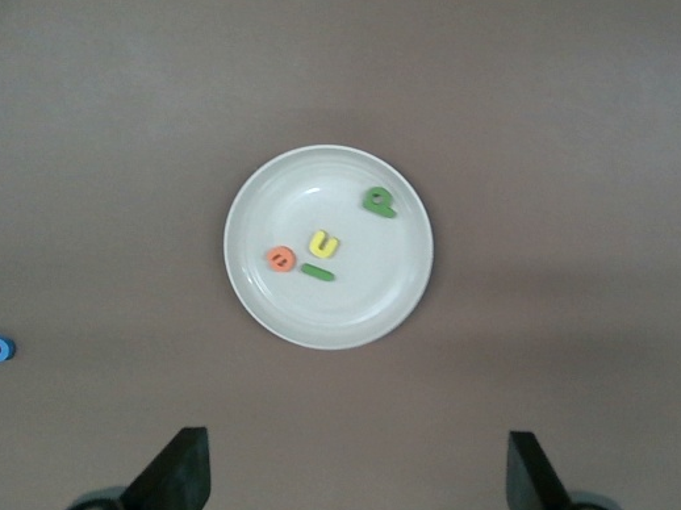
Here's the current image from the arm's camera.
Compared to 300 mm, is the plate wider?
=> No
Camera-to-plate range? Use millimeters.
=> 500 mm
